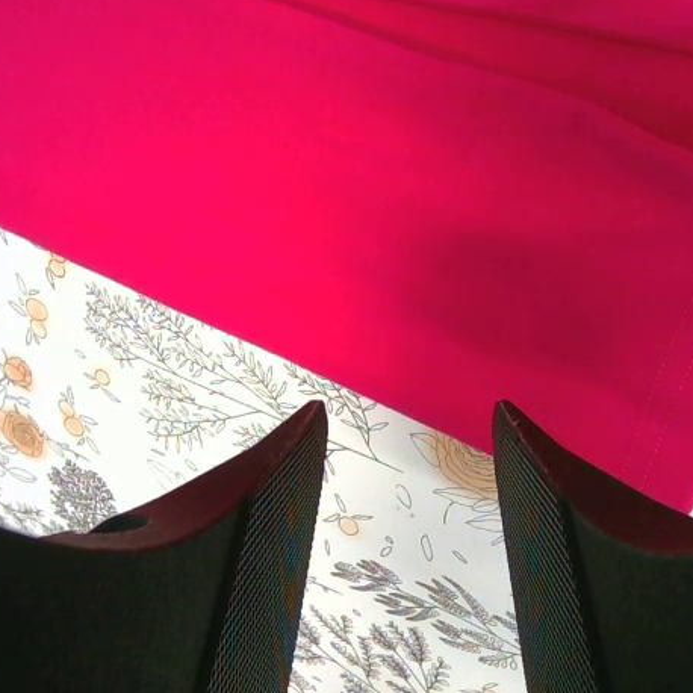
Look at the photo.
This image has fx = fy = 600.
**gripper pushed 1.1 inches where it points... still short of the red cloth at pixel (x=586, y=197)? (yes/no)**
Yes.

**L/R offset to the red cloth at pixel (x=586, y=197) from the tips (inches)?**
right 1.9

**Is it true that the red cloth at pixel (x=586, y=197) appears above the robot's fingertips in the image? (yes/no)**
Yes.

